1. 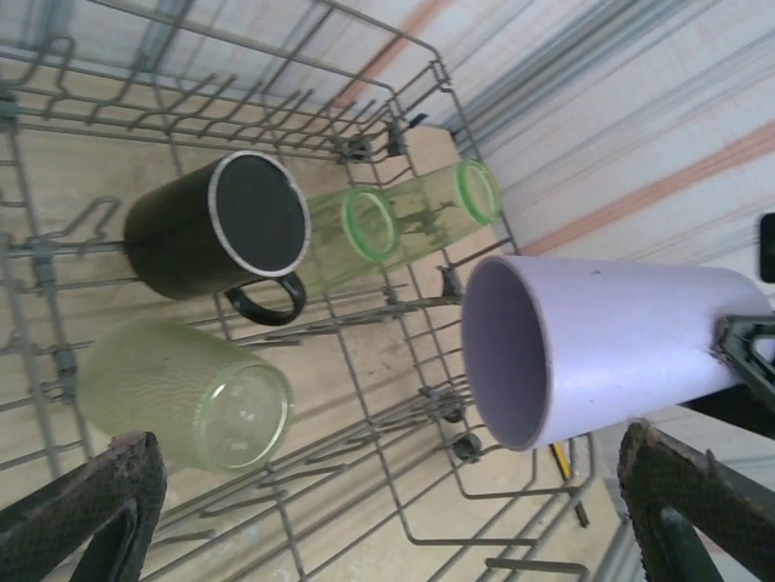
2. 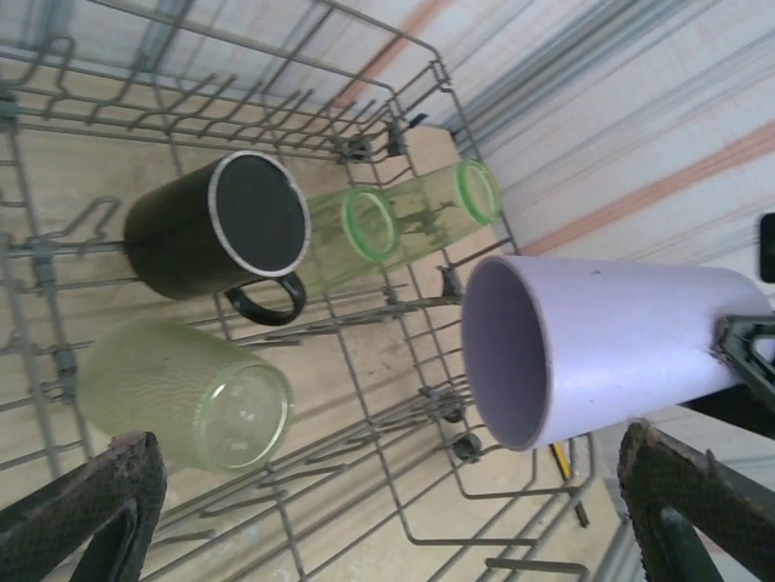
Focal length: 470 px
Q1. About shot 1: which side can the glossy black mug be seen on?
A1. left

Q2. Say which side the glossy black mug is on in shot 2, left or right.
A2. left

